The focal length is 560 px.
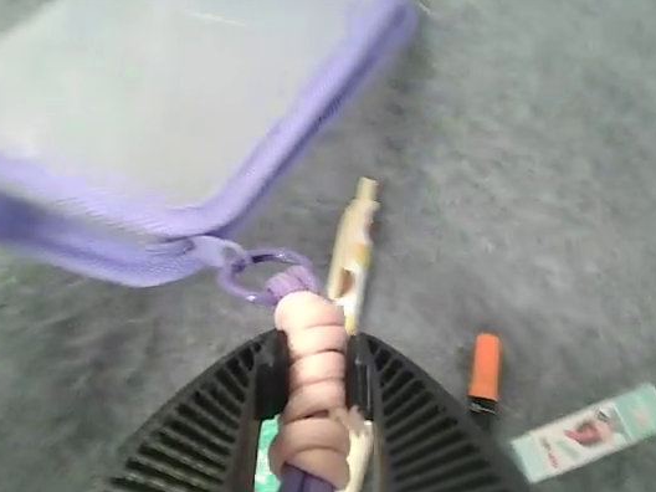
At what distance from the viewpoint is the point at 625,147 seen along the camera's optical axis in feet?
0.871

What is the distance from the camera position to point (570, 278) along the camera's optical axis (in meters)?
0.244

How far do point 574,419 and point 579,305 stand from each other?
0.054 metres

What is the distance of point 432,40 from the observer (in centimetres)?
29.7

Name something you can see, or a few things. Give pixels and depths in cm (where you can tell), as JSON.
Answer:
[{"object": "small ring", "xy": [252, 278]}, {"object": "flat teal strip", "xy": [593, 431], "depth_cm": 20.5}, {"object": "pink braided toggle", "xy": [312, 369], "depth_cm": 12.6}]

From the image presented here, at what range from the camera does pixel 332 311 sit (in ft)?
0.448

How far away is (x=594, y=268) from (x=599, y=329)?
0.091 ft

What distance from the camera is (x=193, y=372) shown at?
24.1 cm

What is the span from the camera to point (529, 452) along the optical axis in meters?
0.206

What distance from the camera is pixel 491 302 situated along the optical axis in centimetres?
24.3

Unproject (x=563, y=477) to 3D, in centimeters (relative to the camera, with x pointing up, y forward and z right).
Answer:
(-9.1, 21.5, 9.2)

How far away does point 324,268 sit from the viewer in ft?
0.832

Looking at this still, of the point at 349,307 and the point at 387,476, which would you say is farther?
the point at 349,307

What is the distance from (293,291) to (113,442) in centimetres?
13.8

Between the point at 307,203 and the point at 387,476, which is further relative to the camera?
the point at 307,203

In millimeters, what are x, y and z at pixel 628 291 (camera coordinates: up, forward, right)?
(-20, 240, 131)

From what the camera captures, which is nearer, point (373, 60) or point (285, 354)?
point (285, 354)

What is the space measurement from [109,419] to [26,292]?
0.235 feet
